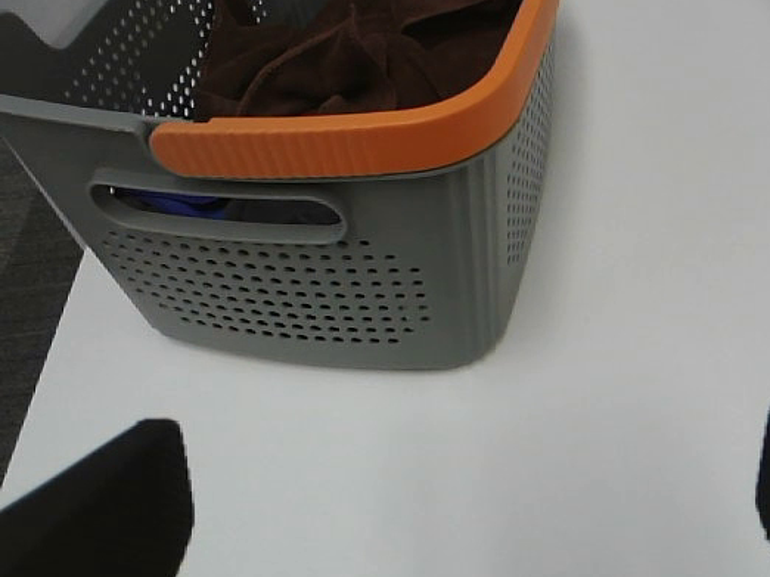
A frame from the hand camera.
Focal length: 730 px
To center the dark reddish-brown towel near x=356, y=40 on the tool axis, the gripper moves 6.2 centimetres to the left and 4.6 centimetres up.
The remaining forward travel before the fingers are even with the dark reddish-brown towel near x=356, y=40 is 35.5 centimetres.
